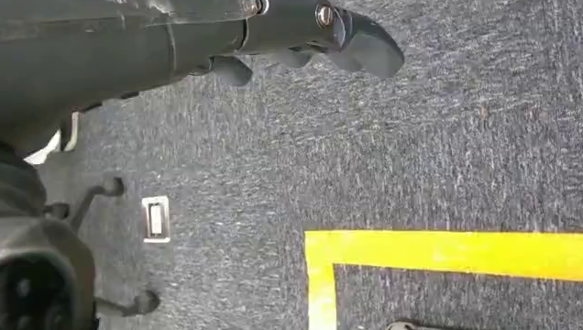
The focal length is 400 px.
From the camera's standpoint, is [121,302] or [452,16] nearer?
[452,16]

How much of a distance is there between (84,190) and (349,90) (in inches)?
34.12

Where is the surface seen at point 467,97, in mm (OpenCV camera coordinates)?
(232, -89, 525)

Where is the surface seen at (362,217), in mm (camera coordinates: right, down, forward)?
(109, 81, 606)

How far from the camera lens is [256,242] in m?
0.740

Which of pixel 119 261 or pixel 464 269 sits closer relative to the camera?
pixel 464 269

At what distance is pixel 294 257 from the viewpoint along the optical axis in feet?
2.242

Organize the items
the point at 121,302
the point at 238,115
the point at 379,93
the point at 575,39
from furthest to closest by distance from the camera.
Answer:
1. the point at 121,302
2. the point at 238,115
3. the point at 379,93
4. the point at 575,39

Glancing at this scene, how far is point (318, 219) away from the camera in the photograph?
65.4cm

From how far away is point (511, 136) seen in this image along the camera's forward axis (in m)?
0.491

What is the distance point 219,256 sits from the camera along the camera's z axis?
800 millimetres

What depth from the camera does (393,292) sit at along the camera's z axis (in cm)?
57.0

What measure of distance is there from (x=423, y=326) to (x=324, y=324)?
0.173 m

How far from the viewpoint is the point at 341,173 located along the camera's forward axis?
0.632 metres

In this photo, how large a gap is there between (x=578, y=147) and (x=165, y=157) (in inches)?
30.56

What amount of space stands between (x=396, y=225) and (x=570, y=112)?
255mm

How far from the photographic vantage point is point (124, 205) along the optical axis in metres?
1.015

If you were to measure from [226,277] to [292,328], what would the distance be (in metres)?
0.178

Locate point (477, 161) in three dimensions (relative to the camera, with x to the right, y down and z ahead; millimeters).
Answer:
(241, -4, 513)

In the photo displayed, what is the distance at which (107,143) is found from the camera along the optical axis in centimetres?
106.9

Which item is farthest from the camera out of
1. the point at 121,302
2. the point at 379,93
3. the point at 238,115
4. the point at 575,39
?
the point at 121,302

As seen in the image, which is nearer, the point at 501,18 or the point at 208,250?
the point at 501,18

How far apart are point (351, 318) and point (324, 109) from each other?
1.103ft
